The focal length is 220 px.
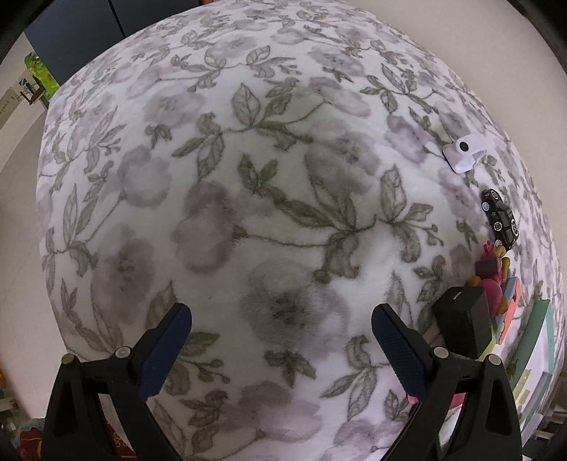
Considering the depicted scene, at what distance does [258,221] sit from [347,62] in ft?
0.75

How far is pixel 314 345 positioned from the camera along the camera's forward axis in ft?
0.42

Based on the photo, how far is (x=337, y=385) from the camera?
0.12 meters

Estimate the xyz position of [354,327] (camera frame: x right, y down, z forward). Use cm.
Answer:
(4.8, 6.4, 13.3)

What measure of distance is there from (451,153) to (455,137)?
6.3cm

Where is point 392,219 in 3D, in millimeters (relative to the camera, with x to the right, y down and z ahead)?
(83, -9, 155)

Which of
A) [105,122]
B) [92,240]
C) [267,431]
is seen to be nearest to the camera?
[267,431]

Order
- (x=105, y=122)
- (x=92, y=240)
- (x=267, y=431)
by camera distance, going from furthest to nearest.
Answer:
(x=105, y=122), (x=92, y=240), (x=267, y=431)

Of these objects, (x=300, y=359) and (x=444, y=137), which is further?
(x=444, y=137)

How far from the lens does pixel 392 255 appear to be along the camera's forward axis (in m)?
0.15

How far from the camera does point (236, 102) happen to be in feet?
0.57

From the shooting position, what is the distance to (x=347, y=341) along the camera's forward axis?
0.13 m

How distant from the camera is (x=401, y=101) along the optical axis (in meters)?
0.20

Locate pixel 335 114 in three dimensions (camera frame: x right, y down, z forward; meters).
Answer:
(0.047, -0.105, 0.178)

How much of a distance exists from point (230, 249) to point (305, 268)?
50 millimetres

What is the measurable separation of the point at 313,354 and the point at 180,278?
0.10 meters

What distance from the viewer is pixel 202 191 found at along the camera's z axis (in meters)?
0.15

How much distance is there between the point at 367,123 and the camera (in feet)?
0.59

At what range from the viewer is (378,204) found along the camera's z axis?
0.16m

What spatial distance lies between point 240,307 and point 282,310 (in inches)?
1.05

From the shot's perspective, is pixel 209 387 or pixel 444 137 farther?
pixel 444 137

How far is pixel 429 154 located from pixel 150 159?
0.837 ft

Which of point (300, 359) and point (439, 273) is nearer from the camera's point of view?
point (300, 359)
